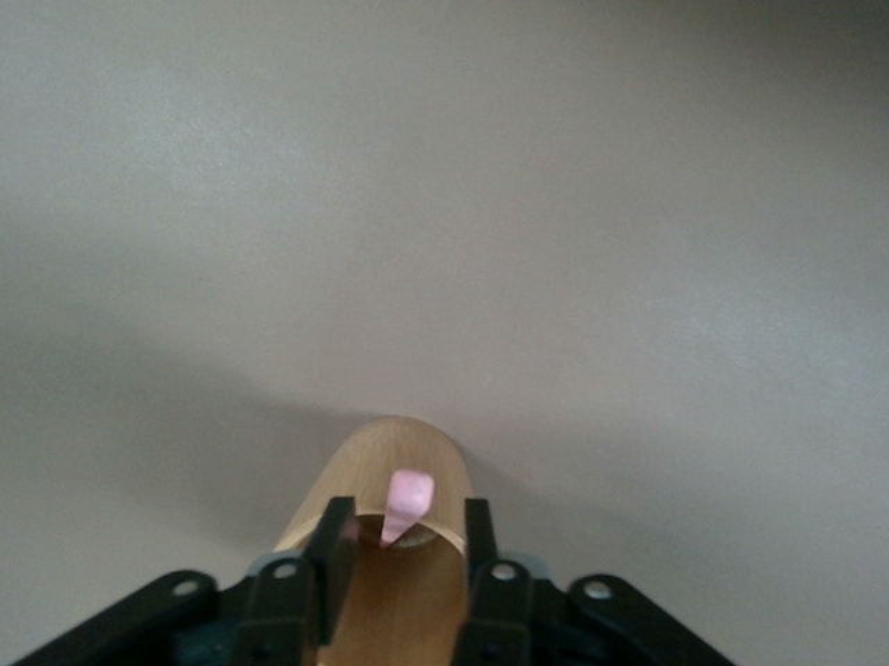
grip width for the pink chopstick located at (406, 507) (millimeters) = 14
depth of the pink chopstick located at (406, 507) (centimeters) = 18
